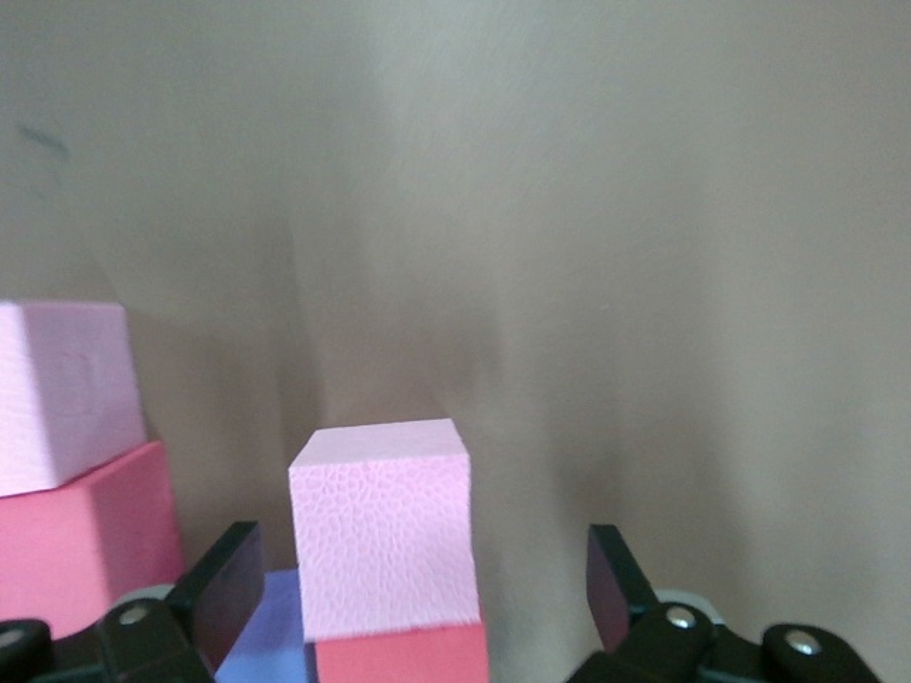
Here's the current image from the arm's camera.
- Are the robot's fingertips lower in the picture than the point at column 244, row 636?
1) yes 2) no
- 2) no
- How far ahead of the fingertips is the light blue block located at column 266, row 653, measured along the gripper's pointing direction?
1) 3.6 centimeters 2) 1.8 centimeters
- 2) 1.8 centimeters
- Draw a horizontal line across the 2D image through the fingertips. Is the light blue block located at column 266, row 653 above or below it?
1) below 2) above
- 1) below
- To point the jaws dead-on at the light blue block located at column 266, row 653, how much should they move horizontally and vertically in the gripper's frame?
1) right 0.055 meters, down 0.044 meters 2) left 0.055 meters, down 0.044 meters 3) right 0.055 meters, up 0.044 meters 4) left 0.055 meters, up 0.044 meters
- 2) left 0.055 meters, down 0.044 meters
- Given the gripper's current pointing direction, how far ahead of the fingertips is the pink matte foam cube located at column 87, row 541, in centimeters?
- 1.7 centimeters
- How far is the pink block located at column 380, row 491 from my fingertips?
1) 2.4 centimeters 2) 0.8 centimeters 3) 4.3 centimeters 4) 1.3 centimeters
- 1) 2.4 centimeters
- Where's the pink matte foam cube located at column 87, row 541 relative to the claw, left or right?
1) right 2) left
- 2) left
